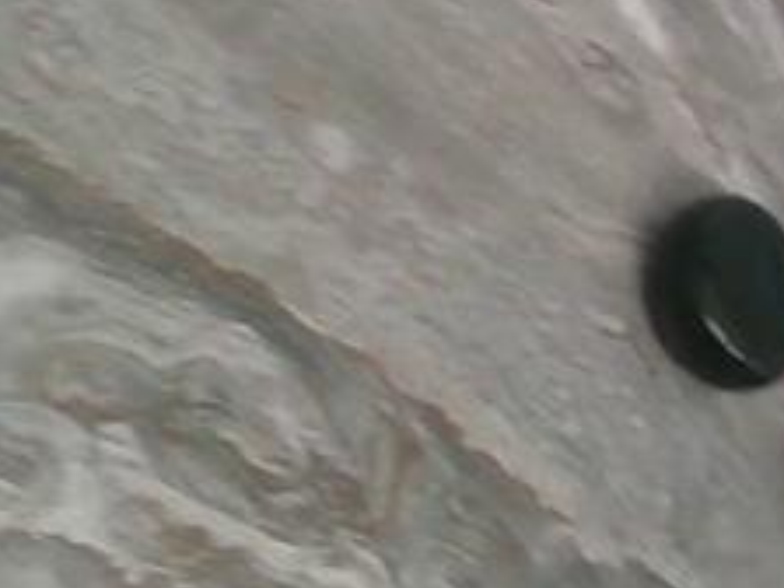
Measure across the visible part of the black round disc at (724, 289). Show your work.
True size ~ 4.8 cm
Endpoints: (695, 200), (758, 390)
Apparent size = sqrt((758 - 695)**2 + (390 - 200)**2) = 200 px
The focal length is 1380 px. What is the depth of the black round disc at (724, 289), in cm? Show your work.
Distance from the camera = focal length * true size / apparent size = 1380 * 4.8 / 200 = 33.1 cm
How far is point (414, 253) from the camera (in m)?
0.286
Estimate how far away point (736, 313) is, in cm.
32.5
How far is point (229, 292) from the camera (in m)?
0.253
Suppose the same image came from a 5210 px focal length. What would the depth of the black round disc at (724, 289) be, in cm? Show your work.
Distance from the camera = focal length * true size / apparent size = 5210 * 4.8 / 200 = 125.0 cm
